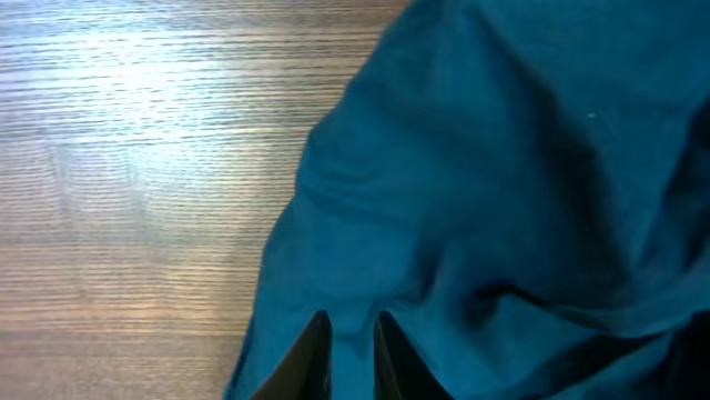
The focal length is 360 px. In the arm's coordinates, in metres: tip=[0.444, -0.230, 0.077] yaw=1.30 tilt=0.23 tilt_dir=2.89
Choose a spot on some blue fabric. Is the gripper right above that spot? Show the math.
Blue fabric: pixel (496, 216)
Where the gripper would land: (355, 231)
Gap right in the image ≈ 0.069 m
Gap up in the image ≈ 0.008 m
Image right, in the arm's axes = (cos(yaw), sin(yaw)) = (cos(1.30), sin(1.30)) = (0.267, 0.964)
Image up, in the arm's axes = (-sin(yaw), cos(yaw)) = (-0.964, 0.267)
Move = gap right × image right + gap up × image up = 0.069 × (0.267, 0.964) + 0.008 × (-0.964, 0.267) = (0.011, 0.069) m
Target = tip + move = (0.444, -0.230) + (0.011, 0.069) = (0.455, -0.161) m
Length of the move = √(0.011² + 0.069²) = 0.070 m
Lined up (within 0.02 m)? 0.070 ≥ 0.02, so no
